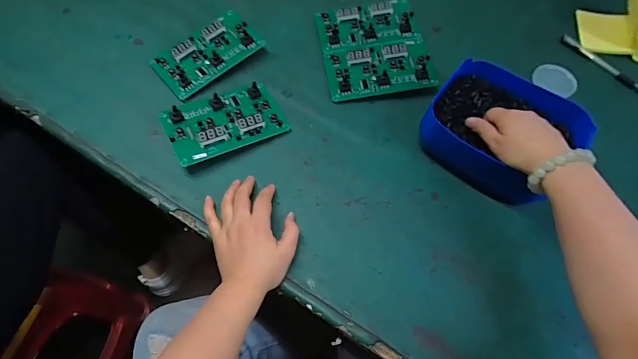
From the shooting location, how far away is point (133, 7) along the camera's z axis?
0.664 metres

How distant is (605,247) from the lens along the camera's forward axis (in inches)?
14.47

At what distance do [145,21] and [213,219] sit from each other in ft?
1.341

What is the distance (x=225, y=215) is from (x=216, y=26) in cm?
33.3

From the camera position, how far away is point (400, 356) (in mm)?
432

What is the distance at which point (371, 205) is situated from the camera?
52.2 centimetres

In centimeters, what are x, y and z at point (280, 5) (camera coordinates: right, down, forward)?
(-7.2, -32.0, 69.8)

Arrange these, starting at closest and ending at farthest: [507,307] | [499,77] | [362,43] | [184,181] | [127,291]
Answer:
1. [507,307]
2. [184,181]
3. [499,77]
4. [362,43]
5. [127,291]

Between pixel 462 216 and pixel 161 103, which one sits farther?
pixel 161 103

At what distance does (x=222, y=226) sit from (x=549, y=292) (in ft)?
1.343

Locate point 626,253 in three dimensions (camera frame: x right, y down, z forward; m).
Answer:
(0.280, 0.068, 0.353)

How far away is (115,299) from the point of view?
965 mm

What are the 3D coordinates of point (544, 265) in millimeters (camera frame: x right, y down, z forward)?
(279, 106, 476)

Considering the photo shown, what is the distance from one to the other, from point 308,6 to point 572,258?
0.572 meters

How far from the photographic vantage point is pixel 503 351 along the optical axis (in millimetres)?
443

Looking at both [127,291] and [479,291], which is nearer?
[479,291]

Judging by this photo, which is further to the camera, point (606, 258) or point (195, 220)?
point (195, 220)

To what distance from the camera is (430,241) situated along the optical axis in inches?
19.68

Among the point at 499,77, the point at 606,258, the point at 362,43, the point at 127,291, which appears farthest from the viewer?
the point at 127,291

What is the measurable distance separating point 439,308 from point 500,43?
496 millimetres

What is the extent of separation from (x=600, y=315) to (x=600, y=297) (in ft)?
0.055

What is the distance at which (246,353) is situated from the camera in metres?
0.605

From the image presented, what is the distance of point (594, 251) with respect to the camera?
0.374m
